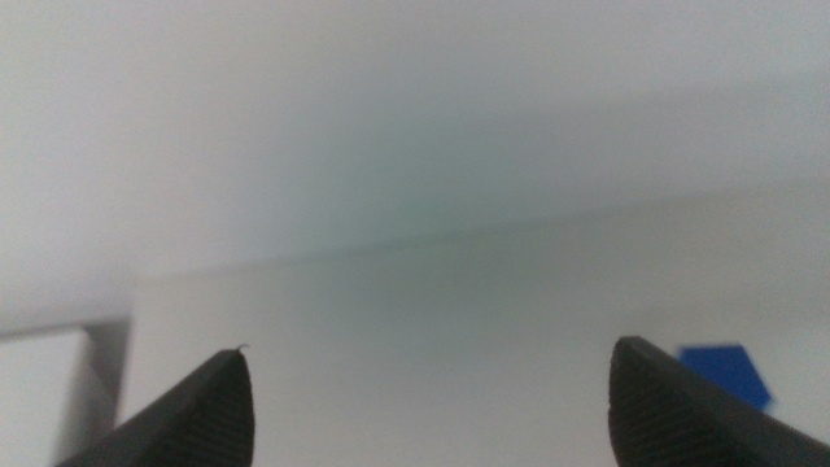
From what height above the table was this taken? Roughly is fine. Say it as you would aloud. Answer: fifty-three centimetres
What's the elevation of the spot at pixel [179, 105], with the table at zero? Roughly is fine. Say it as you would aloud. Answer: twenty-four centimetres
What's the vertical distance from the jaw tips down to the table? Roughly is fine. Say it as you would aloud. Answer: forty-two centimetres
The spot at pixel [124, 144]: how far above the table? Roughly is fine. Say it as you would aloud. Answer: twenty centimetres
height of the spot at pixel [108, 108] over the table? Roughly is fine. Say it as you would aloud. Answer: twenty-four centimetres
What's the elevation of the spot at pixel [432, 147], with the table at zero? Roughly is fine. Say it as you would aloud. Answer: fifteen centimetres
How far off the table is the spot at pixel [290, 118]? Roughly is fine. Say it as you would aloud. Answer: twenty-one centimetres
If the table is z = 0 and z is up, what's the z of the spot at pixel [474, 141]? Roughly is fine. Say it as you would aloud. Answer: fifteen centimetres
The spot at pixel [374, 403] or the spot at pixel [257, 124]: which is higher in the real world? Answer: the spot at pixel [257, 124]
